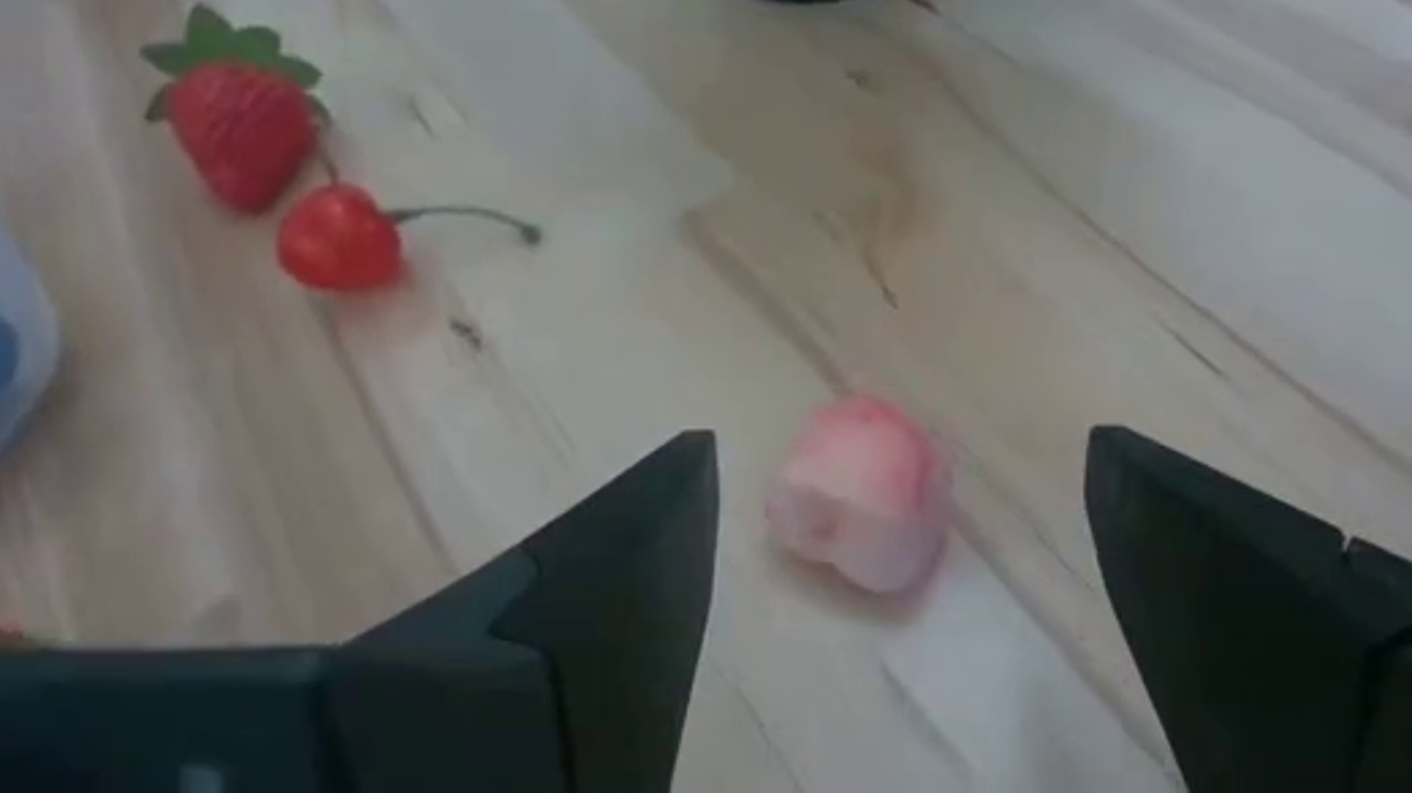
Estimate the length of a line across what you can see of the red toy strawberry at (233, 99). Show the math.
True span ≈ 3.3 cm
Edges: (185, 148), (281, 52)
Span in the image = sqrt((281 - 185)^2 + (148 - 52)^2) = 136 px
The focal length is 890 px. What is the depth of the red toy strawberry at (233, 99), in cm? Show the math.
Depth = focal length * true span / span in the image = 890 * 3.3 / 136 = 21.6 cm
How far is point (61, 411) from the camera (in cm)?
18.9
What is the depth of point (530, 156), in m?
0.227
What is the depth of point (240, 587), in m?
0.161
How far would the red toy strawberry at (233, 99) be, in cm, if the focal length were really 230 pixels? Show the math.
Depth = focal length * true span / span in the image = 230 * 3.3 / 136 = 5.6 cm
